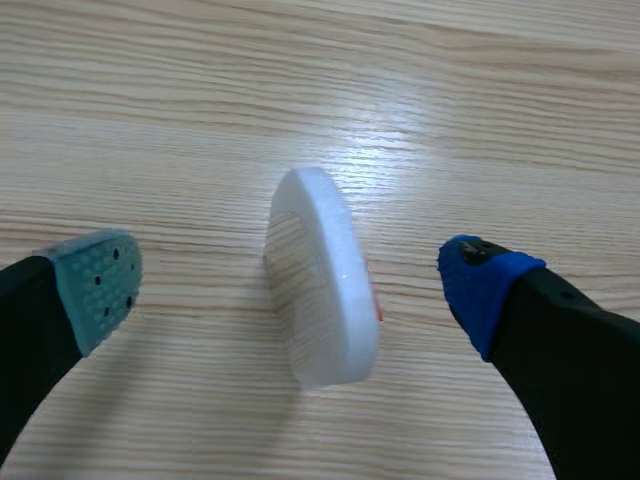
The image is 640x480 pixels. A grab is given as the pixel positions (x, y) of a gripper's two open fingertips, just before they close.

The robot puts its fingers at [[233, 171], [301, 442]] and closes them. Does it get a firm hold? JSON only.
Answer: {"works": false, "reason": "slips"}

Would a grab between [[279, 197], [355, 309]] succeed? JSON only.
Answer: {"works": false, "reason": "finger_hits_object"}

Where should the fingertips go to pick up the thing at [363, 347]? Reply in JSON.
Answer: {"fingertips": [[260, 294], [378, 266]]}

